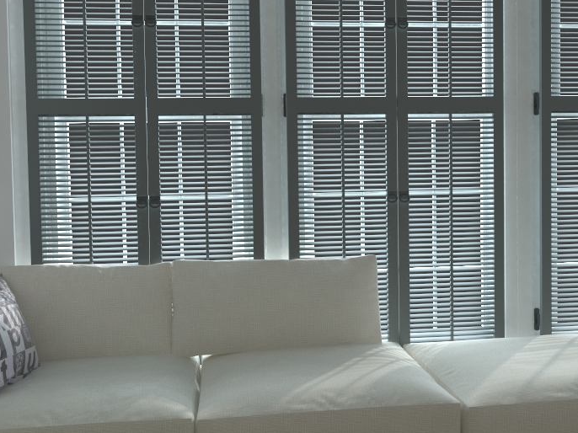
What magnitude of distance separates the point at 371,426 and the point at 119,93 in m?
1.55

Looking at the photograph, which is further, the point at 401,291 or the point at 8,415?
the point at 401,291

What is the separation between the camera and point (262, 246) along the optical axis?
287 cm

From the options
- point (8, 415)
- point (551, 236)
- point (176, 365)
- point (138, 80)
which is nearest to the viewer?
point (8, 415)

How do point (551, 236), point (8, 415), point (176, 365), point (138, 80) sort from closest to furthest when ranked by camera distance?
1. point (8, 415)
2. point (176, 365)
3. point (138, 80)
4. point (551, 236)

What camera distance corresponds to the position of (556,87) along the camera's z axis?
2955 mm

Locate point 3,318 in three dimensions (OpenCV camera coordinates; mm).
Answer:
(-900, 320, 2394)

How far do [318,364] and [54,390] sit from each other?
84 cm

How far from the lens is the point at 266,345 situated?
9.01 feet

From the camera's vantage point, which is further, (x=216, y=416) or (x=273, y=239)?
(x=273, y=239)

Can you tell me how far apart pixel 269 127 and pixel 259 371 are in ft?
3.11

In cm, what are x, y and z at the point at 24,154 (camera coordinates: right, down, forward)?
(-99, -23, 281)

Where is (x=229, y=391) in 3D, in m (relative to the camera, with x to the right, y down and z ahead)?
(-0.18, 0.53, 2.31)

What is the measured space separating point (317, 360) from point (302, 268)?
1.25 feet

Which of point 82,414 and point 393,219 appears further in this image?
point 393,219

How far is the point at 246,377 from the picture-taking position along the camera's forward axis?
7.95 ft

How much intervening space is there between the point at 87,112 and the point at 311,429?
1.42 metres

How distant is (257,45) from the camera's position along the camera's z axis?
2.81 meters

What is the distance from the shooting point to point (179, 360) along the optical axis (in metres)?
2.67

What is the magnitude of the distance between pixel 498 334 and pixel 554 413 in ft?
2.59

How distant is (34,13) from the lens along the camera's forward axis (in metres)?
2.73

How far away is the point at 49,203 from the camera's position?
278 centimetres

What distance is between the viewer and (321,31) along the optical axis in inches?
112
